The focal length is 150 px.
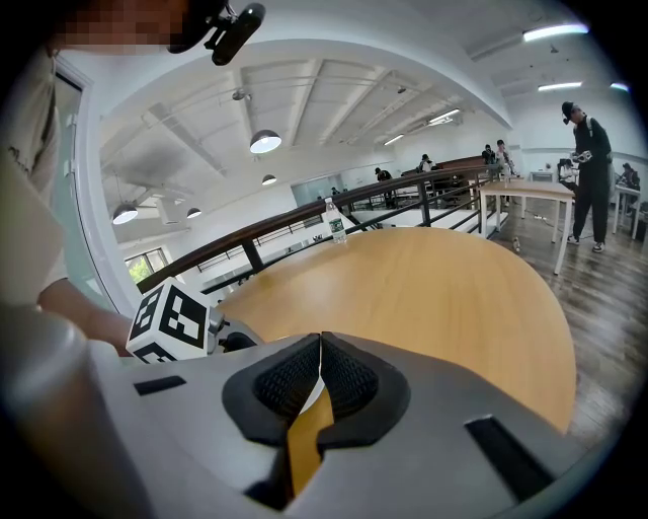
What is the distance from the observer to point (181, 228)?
4636 mm

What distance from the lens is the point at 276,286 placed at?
1.769 ft

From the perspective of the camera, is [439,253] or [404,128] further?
[404,128]

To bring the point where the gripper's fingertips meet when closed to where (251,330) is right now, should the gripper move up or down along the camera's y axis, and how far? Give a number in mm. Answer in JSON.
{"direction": "down", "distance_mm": 77}

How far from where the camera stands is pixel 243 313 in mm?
432

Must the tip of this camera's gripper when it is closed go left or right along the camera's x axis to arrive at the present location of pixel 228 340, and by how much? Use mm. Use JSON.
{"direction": "left", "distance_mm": 129}

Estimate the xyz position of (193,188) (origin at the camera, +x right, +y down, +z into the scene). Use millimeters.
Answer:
(-4813, -2568, 4409)

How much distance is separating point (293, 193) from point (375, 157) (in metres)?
4.090

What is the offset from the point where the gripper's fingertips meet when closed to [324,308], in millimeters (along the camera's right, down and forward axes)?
(9, 68, 243)

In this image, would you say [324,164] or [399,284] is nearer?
[399,284]

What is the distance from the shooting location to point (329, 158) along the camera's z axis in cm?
563.0

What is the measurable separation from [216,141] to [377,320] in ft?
17.219

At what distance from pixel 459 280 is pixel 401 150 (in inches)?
308.56

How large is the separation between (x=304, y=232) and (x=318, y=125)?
12.403 ft

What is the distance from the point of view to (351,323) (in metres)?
0.280

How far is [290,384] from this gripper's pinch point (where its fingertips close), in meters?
0.041

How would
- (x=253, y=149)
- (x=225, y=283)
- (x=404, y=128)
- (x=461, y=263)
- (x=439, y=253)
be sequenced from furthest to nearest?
(x=404, y=128) → (x=253, y=149) → (x=225, y=283) → (x=439, y=253) → (x=461, y=263)

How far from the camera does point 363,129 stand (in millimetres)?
4737

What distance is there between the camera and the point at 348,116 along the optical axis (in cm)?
391.6

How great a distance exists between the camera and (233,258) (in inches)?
202.14

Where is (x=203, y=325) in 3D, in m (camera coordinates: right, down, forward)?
(-0.133, 0.076, 0.135)

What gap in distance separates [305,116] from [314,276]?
5.254m

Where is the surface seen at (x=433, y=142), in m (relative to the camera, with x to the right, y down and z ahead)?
(4.282, -4.452, 4.349)

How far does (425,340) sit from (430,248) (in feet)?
1.081

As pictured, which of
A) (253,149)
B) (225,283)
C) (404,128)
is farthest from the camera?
(404,128)

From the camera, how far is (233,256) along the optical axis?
5.152m

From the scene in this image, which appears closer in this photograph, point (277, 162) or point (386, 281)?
point (386, 281)
